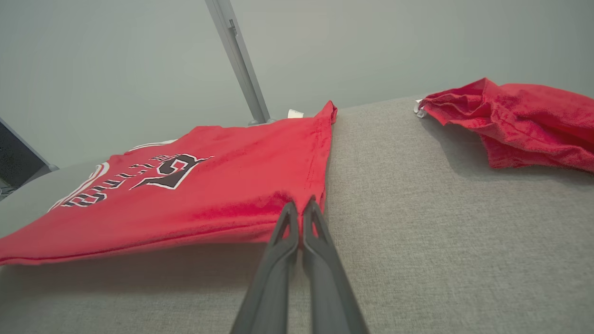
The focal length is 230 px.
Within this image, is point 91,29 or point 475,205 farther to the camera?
point 91,29

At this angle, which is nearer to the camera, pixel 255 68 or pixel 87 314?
pixel 87 314

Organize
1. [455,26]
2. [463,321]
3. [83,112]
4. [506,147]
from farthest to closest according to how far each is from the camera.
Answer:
[83,112] → [455,26] → [506,147] → [463,321]

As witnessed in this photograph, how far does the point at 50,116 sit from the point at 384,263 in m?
1.19

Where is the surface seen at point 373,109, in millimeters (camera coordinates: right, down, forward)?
(117, -88, 370)

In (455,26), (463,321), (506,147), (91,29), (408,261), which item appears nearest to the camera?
(463,321)

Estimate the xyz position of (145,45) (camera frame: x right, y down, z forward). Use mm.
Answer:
(-411, -331, 655)

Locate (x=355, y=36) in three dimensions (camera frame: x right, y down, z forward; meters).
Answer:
(0.137, -0.302, 0.570)

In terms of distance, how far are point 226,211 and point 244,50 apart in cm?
56.3

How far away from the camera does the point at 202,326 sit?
0.15 m

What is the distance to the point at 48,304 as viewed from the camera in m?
0.20

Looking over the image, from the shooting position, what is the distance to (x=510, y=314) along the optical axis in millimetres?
123

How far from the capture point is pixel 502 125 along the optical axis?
0.18 meters

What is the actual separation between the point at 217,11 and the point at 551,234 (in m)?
0.71

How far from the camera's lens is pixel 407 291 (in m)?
0.14

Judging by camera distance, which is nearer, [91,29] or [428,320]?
[428,320]

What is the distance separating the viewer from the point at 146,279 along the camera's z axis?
0.20 meters

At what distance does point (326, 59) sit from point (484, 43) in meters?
0.36

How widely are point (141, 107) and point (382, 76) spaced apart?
0.73 meters

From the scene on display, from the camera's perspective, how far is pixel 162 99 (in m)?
0.74

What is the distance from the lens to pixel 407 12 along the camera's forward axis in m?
0.53

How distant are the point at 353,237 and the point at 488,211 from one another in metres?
0.11

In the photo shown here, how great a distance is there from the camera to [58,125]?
0.85 metres
